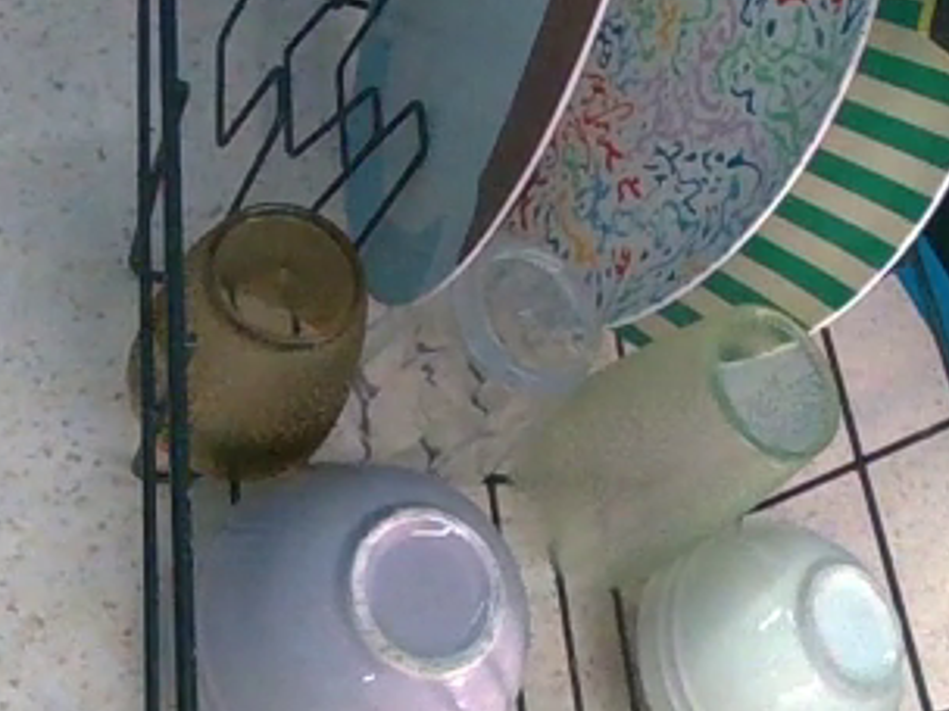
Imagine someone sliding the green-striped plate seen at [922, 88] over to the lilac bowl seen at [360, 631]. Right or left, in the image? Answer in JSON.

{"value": "left"}

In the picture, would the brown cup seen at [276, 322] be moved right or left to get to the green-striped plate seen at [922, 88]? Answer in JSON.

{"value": "right"}

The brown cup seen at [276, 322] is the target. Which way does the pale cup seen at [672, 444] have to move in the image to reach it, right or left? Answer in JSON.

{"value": "left"}

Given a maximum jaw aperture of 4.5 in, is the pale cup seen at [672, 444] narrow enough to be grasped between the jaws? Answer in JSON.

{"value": true}

